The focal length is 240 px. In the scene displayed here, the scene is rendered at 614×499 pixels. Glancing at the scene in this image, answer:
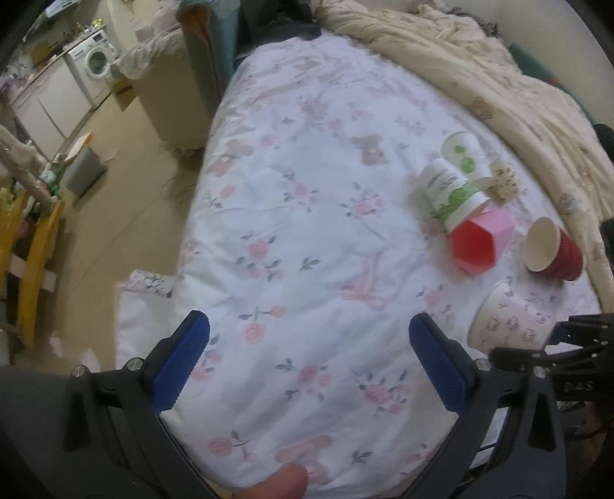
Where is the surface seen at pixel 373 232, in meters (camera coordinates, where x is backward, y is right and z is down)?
(-0.259, 0.074, -0.016)

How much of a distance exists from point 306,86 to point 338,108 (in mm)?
86

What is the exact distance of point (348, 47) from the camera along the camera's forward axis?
1.645 feet

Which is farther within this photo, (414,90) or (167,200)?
(167,200)

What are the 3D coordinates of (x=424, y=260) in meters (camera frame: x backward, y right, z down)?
(-0.251, 0.134, 0.016)

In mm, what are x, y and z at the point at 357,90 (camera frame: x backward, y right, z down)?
(-379, 94, -302)

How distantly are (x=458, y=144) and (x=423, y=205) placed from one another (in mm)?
123

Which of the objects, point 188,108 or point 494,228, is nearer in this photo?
point 494,228

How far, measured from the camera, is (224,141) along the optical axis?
293mm

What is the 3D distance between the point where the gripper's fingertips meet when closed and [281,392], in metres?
0.102

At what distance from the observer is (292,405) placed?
17.1cm

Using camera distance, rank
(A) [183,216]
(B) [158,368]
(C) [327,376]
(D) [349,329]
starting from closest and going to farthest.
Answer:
(B) [158,368] → (C) [327,376] → (D) [349,329] → (A) [183,216]

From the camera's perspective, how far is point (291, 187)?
27.2 cm

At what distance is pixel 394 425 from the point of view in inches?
6.59

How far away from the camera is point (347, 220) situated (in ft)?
0.862

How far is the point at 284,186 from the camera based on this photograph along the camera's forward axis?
27.0 centimetres

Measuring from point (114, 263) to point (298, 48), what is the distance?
1019mm

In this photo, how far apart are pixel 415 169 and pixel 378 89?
226 millimetres

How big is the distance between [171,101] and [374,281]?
79.6cm

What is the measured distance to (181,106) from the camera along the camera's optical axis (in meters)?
0.592

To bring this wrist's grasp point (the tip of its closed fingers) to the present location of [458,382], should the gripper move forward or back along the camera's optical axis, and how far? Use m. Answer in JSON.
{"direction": "back", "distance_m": 0.070}

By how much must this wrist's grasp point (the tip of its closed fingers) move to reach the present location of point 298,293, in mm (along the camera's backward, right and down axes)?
(-94, -10, 11)

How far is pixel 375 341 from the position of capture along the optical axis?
0.208 meters

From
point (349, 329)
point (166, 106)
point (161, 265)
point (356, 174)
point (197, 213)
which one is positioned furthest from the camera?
point (161, 265)

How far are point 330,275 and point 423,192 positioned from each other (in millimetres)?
177

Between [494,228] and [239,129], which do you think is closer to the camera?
[494,228]

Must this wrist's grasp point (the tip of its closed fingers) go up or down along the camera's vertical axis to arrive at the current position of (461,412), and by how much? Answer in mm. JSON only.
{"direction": "down", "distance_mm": 21}
